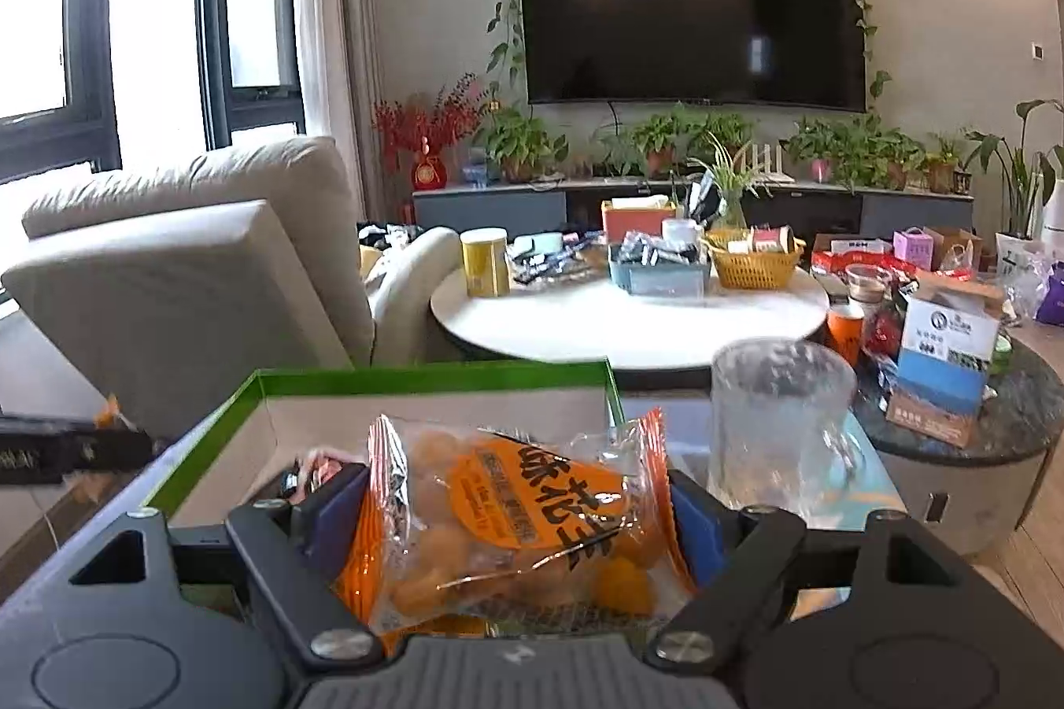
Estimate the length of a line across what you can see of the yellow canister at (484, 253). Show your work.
Actual size ≈ 12.7 cm
Opposite edges: (483, 228), (486, 296)
Size in the image = √((486 - 483)² + (296 - 228)²) = 68 px
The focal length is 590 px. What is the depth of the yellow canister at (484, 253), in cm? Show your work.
Distance from the camera = focal length × actual size / size in the image = 590 × 12.7 / 68 = 110.2 cm
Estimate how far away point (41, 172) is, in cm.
106.7
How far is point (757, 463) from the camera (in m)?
0.310
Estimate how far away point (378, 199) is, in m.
2.649
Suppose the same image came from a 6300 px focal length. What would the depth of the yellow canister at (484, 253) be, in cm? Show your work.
Distance from the camera = focal length × actual size / size in the image = 6300 × 12.7 / 68 = 1176.6 cm
